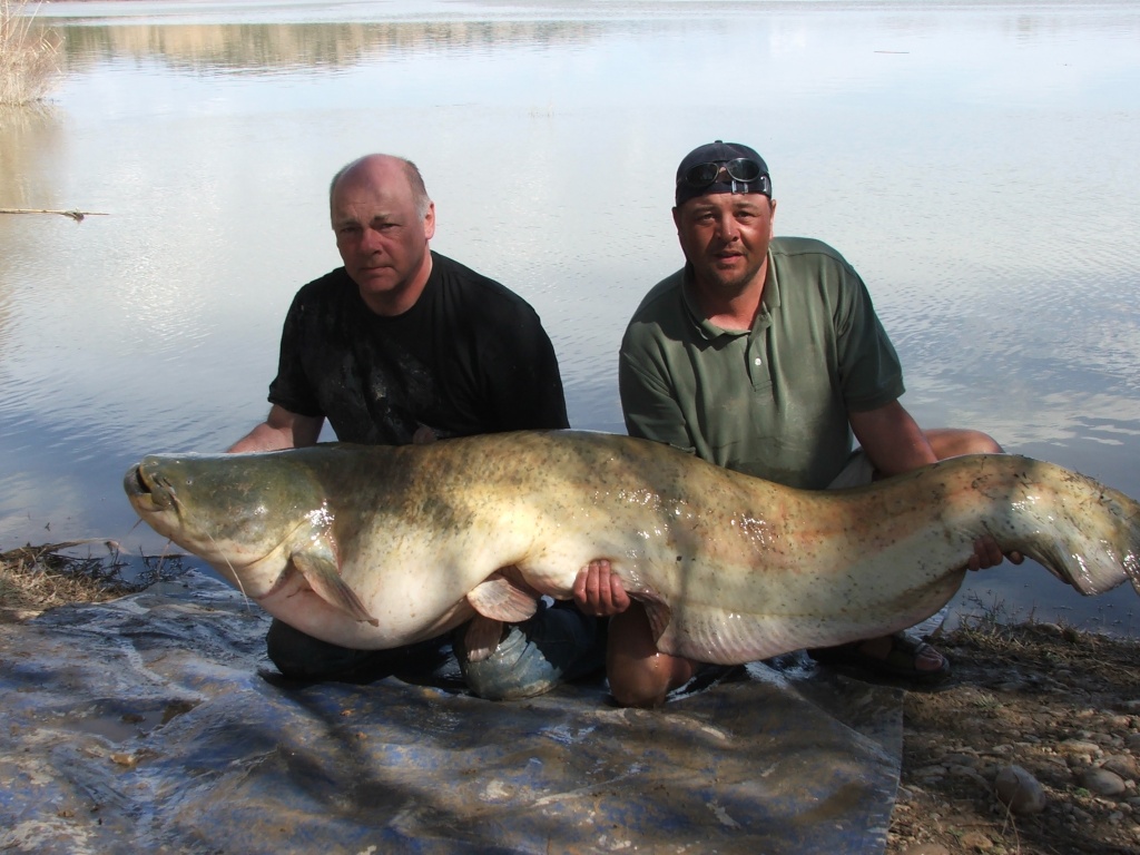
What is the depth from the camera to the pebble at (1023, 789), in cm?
253.1
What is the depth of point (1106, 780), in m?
2.619
